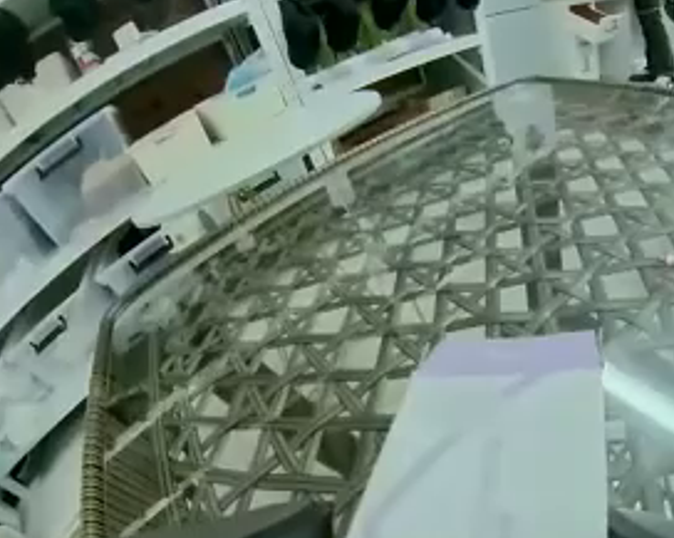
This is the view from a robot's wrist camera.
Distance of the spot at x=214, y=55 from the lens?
approximately 73.6in
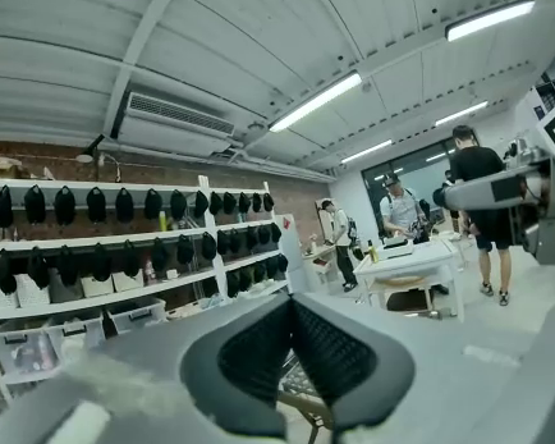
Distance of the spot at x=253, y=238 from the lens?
approximately 90.0in
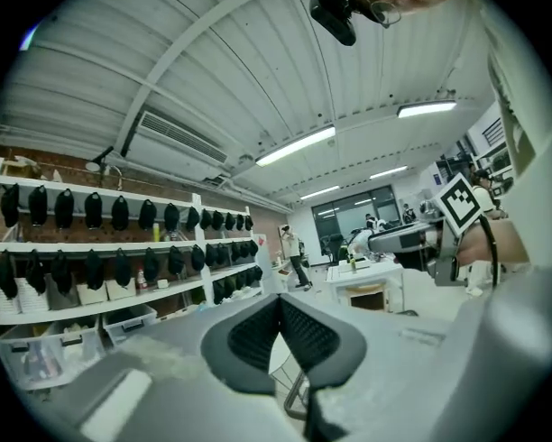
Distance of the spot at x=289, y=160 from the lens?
approximately 111.0in
